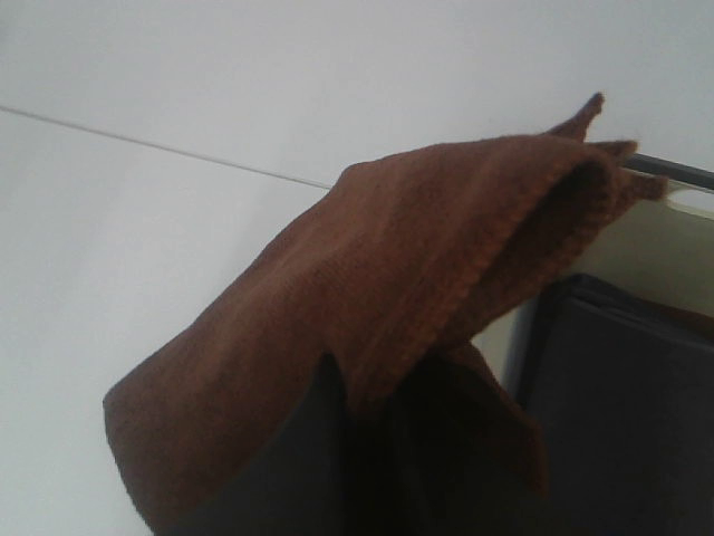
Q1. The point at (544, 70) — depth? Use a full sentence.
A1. The point at (544, 70) has a depth from the camera of 669 millimetres.

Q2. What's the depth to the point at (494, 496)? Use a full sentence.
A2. The point at (494, 496) has a depth from the camera of 68 millimetres.

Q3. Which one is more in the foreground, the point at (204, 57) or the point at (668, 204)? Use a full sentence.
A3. When the point at (204, 57) and the point at (668, 204) are compared by distance to the camera, the closer is the point at (668, 204).

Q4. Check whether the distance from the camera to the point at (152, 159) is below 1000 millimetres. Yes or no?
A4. yes

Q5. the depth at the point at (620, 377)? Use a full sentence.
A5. The depth of the point at (620, 377) is 470 millimetres.

